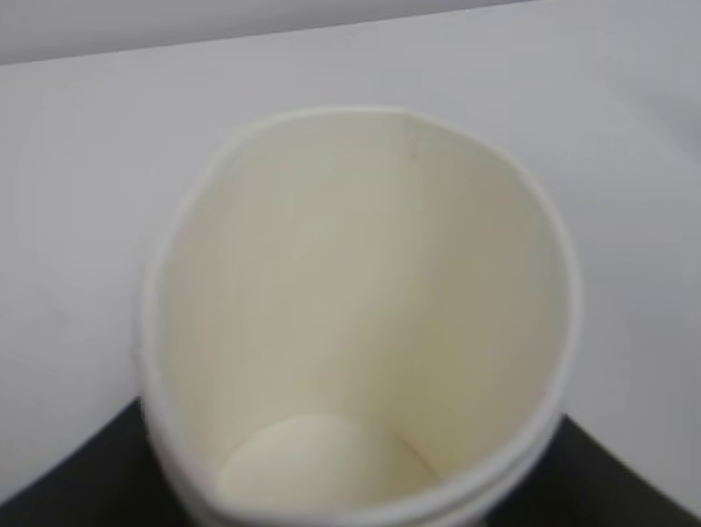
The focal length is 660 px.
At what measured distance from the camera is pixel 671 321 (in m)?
0.208

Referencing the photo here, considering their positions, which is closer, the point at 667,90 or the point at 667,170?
the point at 667,170

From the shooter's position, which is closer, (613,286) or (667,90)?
(613,286)

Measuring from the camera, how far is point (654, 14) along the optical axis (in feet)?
1.404

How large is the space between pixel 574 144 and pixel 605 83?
0.074 meters

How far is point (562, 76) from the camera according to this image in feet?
1.125

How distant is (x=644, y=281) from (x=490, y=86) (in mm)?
144

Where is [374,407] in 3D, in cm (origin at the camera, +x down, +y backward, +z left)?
(3.5, -16.5, -0.6)

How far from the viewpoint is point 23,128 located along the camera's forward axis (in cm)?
26.7

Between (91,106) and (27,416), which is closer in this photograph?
(27,416)

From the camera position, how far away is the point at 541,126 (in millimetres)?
300

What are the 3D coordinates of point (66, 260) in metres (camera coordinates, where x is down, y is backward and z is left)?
(-0.001, -0.208, 0.089)

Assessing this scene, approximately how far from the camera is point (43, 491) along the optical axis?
0.079 m

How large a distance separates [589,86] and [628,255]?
0.455 ft

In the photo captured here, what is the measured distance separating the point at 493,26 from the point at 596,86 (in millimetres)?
86

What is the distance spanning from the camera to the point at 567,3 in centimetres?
43.5

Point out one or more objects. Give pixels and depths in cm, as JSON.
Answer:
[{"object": "cup", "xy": [364, 308], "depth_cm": 14.5}]

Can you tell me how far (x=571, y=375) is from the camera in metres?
0.184
